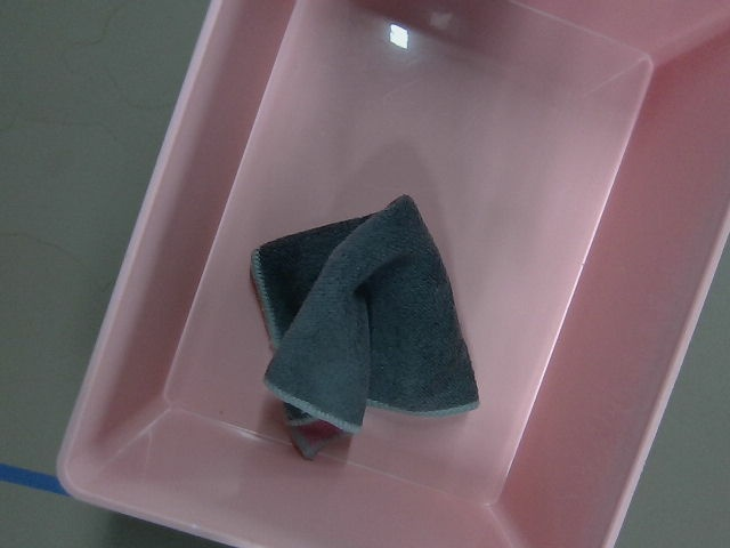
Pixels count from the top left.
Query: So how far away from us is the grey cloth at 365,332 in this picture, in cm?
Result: 28.3 centimetres
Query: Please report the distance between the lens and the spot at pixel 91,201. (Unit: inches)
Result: 12.5 inches
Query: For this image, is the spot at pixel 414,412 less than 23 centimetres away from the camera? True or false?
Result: false
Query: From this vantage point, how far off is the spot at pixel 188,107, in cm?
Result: 22.2 centimetres
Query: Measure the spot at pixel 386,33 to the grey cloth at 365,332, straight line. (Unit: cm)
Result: 18.1 centimetres
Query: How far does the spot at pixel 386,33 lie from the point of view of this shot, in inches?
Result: 12.6 inches
